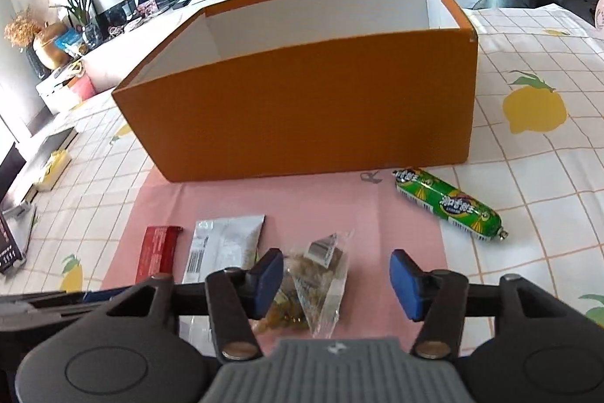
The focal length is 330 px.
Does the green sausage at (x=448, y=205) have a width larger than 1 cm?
Yes.
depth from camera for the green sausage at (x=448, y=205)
I'd estimate 213 mm.
